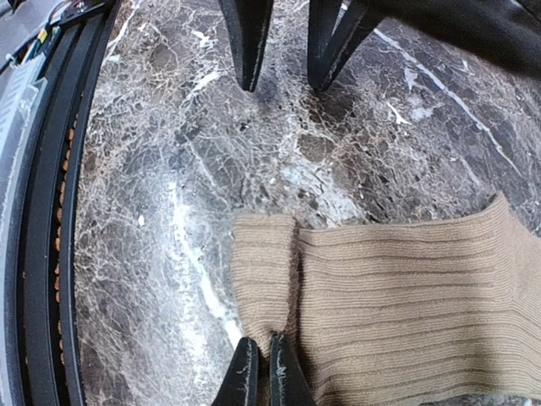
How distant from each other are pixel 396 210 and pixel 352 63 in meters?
0.096

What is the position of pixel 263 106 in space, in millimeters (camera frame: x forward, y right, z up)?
(147, 0, 51)

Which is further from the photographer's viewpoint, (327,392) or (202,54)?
(202,54)

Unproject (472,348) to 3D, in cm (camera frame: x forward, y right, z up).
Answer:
(8.4, 8.3, -5.7)

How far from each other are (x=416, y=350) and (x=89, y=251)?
15.0 centimetres

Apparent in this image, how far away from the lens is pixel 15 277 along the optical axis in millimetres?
120

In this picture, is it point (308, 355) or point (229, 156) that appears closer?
point (308, 355)

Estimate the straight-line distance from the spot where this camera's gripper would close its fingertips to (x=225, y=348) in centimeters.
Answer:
1.8

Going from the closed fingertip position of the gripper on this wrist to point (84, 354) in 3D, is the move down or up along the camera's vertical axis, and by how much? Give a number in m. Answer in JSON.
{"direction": "down", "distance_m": 0.017}

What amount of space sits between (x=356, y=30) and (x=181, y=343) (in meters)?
0.151

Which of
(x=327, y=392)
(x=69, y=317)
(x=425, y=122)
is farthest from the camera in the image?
(x=425, y=122)

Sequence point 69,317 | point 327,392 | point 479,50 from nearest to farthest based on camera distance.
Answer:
point 327,392, point 69,317, point 479,50

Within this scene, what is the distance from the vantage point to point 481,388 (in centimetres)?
7.7

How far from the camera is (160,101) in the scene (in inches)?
6.17

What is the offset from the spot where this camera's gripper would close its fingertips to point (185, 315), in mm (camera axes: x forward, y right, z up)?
(15, -32, 7)

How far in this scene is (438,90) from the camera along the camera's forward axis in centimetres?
14.3

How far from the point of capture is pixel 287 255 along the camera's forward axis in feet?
0.329

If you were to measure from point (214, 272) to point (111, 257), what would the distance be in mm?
52

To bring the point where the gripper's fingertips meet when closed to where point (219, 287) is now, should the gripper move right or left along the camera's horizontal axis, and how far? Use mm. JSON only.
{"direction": "left", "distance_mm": 18}

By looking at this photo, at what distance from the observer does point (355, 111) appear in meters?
0.140

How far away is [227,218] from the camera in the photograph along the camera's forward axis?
12.4cm

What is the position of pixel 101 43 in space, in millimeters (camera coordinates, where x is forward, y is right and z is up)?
(199, -140, 139)

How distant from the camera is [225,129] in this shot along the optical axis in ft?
0.468

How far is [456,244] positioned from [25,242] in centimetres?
22.4

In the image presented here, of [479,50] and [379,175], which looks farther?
[479,50]

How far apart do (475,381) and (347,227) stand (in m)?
0.087

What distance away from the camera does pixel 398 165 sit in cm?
12.6
